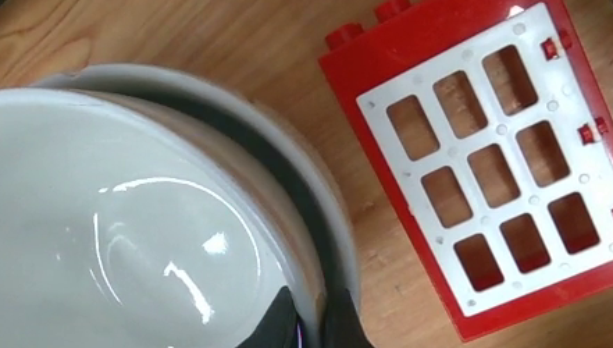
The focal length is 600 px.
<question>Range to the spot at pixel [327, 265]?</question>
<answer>151 millimeters.</answer>
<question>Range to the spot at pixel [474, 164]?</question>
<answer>166 millimeters.</answer>
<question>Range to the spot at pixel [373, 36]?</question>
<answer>163 millimeters.</answer>
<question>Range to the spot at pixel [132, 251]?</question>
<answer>182 millimeters.</answer>
